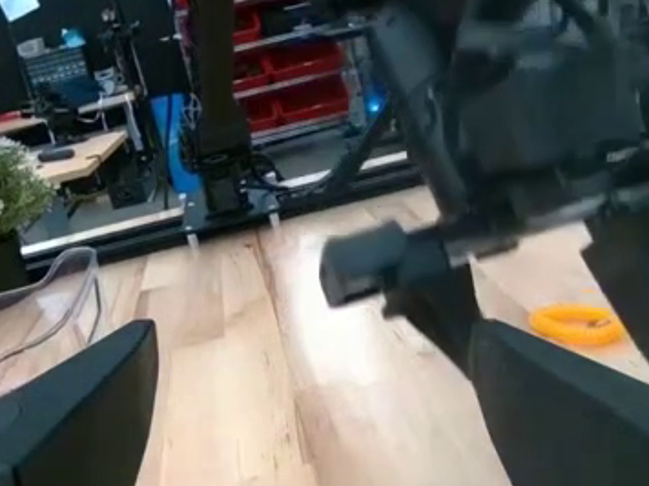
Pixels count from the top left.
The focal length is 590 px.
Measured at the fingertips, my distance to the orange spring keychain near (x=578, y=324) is 37.3cm.
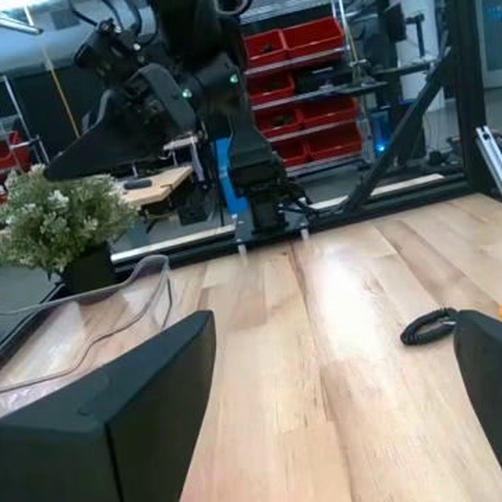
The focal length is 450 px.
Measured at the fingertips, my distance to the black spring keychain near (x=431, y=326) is 34.4cm.
